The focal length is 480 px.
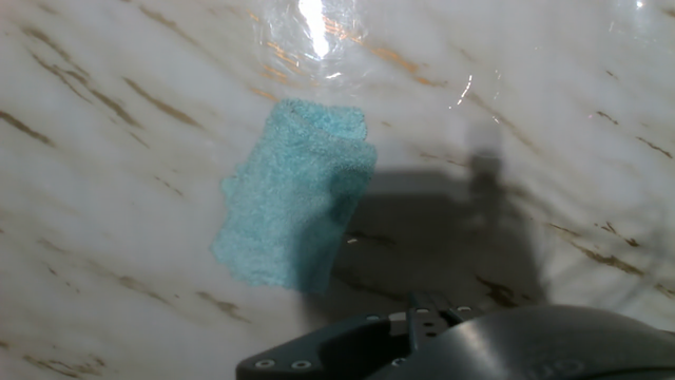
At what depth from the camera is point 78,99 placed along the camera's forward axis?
0.400 m

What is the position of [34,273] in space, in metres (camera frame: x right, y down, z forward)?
(-0.277, 0.073, 0.428)

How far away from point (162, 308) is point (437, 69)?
324mm

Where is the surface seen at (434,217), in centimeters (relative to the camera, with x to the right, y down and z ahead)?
(8.1, 2.3, 42.8)

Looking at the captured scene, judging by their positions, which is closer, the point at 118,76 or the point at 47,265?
the point at 118,76

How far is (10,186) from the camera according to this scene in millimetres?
412

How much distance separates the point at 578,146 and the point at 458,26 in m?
0.148

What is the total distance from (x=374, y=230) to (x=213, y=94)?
18.2cm

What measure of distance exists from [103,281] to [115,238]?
0.043 m

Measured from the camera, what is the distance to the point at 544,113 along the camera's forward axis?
413 mm

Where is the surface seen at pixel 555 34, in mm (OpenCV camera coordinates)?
(176, -132, 400)

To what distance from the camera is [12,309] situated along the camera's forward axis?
1.425 feet

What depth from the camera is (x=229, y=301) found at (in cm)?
43.8

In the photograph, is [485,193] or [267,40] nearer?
[267,40]

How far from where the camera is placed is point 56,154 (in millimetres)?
408

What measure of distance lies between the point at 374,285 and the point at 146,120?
0.246 m

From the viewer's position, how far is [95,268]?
0.429m

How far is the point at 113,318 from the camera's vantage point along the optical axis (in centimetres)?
43.8

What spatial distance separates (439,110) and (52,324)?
1.309 feet

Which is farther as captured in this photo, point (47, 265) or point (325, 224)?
point (47, 265)

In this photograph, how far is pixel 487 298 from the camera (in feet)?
1.456
